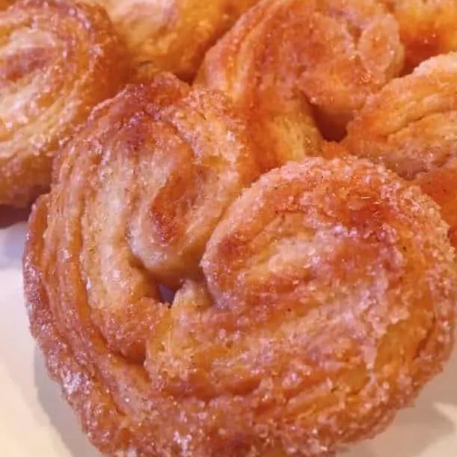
- Along the viewing direction, how far away is the cinnamon-tinted pastry located at x=303, y=67?
- That's 20.5 centimetres.
